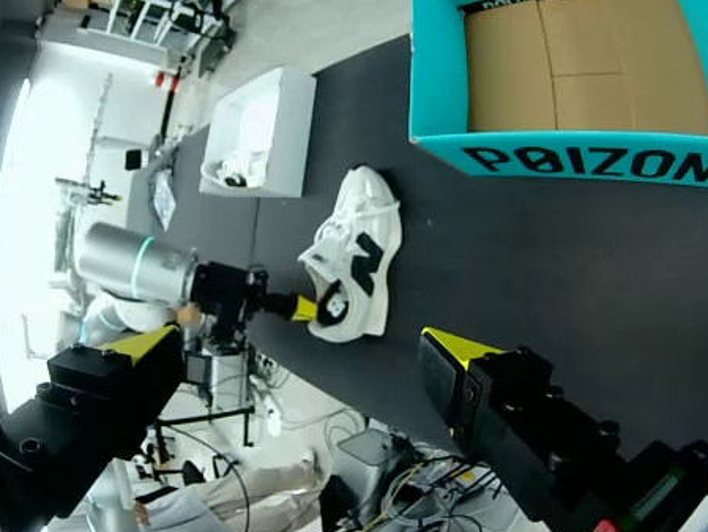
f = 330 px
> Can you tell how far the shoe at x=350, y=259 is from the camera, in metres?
0.505 m.
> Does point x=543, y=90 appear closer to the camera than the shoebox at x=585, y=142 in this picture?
no
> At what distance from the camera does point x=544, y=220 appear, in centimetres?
The depth is 38.2 cm.
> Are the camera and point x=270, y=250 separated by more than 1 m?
no
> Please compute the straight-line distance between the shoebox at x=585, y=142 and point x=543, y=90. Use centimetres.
Roughly 17.5 cm.
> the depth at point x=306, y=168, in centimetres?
About 70.8 cm.
